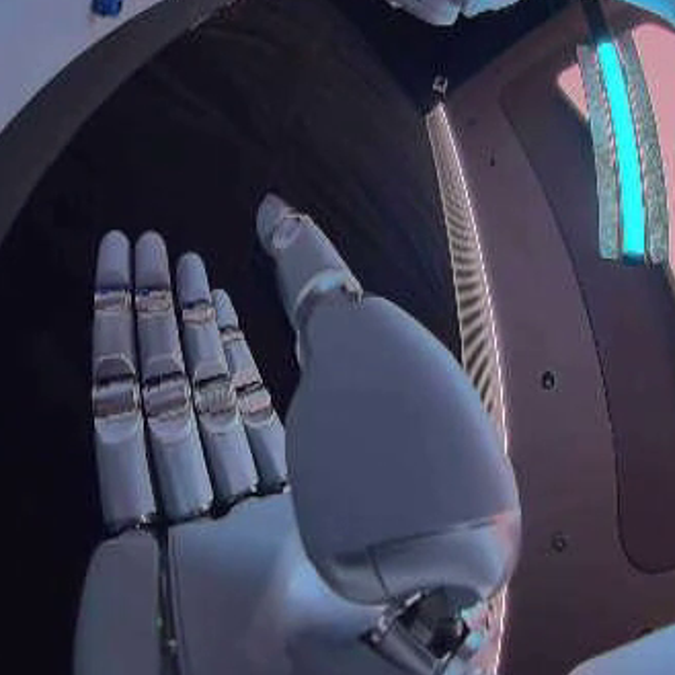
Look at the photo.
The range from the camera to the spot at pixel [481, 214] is 1.807 meters.
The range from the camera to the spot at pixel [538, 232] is 1.411 meters.
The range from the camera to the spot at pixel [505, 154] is 1.714 meters.
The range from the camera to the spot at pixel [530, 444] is 1.189 meters.
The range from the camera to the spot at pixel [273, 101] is 0.936 meters.
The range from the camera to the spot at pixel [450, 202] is 1.880 meters.
